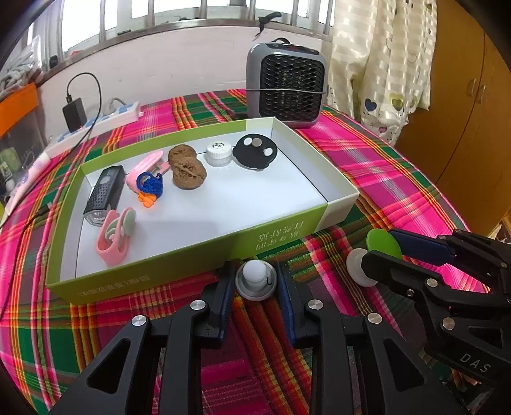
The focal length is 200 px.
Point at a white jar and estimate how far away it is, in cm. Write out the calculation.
Position in the image: (218, 153)
Edges: (205, 153), (231, 154)
Apparent size = √((231 − 205)² + (154 − 153)²) = 26 px
True size ≈ 2.6 cm
Depth = focal length × true size ÷ apparent size = 200 × 2.6 ÷ 26 = 20.0 cm
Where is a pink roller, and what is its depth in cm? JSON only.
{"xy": [116, 237], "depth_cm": 11.4}
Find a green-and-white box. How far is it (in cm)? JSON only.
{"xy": [287, 230], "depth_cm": 12.4}
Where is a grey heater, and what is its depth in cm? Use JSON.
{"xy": [286, 86], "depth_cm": 21.8}
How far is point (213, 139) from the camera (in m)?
0.20
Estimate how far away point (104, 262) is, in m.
0.12
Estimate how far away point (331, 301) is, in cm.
11.6
